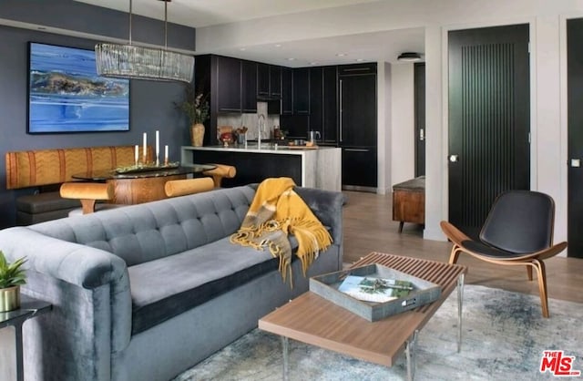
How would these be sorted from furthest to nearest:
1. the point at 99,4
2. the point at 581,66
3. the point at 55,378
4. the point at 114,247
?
the point at 99,4, the point at 581,66, the point at 114,247, the point at 55,378

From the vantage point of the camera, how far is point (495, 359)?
8.69 ft

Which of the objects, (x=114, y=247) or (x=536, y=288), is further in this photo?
(x=536, y=288)

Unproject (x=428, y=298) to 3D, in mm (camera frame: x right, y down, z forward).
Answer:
(619, 487, 2268)

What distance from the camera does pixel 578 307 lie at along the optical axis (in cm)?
341

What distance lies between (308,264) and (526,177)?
2746mm

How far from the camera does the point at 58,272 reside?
2080 millimetres

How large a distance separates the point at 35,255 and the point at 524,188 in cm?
447

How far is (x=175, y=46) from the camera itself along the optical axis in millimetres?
7336

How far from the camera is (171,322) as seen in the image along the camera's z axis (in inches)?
95.7

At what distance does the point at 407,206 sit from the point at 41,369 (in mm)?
4500

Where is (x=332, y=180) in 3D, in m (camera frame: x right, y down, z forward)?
(0.60, -0.15, 7.42)

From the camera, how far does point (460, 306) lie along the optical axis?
278 centimetres

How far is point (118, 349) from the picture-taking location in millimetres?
2180

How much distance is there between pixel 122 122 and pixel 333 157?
10.0 feet

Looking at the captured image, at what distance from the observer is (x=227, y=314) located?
9.16 feet

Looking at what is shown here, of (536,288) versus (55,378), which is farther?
(536,288)

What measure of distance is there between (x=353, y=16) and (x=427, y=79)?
1292mm

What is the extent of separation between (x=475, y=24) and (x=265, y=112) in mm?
5326

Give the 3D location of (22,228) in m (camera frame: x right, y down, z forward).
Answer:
(-1.39, 0.20, 2.60)

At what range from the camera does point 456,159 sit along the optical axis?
532cm

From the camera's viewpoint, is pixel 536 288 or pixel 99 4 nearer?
pixel 536 288

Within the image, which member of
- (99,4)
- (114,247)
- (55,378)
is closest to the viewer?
(55,378)
